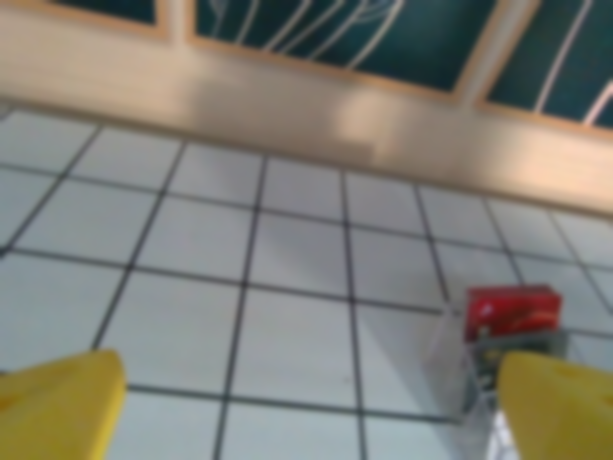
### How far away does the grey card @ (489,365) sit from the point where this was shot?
Maybe 272 millimeters.

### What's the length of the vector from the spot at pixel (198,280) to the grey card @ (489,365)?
Close to 241 millimeters.

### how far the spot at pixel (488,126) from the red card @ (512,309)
roughly 286 millimeters

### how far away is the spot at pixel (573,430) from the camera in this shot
69 millimeters from the camera.

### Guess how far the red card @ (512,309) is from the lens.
I'd estimate 290 millimeters.

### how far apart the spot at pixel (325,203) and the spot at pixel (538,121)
My estimate is 298 millimeters.

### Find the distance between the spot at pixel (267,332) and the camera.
Around 312 millimeters.

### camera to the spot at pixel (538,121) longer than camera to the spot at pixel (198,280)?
Yes.

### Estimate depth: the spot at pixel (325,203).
It's about 439 millimeters away.

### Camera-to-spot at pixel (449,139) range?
Its depth is about 499 millimeters.

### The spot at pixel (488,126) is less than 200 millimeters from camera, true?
No.

